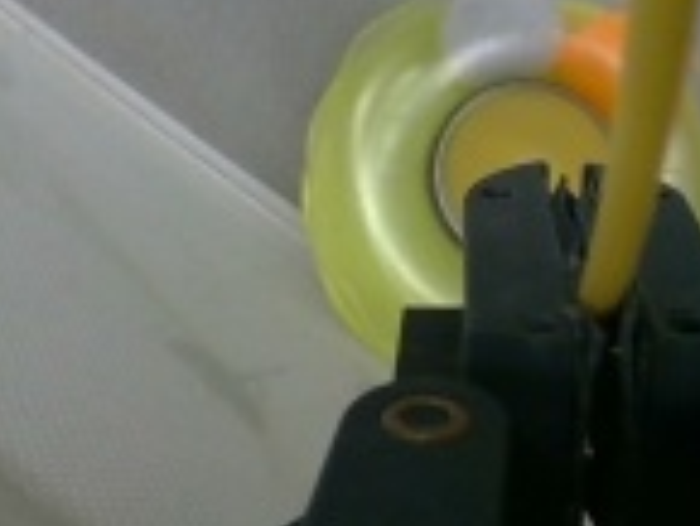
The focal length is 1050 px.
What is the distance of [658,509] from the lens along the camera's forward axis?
80mm

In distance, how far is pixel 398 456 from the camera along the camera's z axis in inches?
2.80

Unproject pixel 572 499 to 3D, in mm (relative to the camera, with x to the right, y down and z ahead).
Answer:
(18, 19, 84)

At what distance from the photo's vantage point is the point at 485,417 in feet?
0.245

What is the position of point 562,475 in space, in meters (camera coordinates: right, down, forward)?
(0.017, 0.017, 0.083)

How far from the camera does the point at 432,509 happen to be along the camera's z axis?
2.59 inches

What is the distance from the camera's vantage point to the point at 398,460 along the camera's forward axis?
0.232ft

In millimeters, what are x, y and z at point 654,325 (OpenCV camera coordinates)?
(23, 5, 79)

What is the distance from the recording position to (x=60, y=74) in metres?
0.263

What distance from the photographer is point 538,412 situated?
0.270ft

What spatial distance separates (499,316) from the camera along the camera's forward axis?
3.30 inches

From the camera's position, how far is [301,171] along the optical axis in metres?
0.263
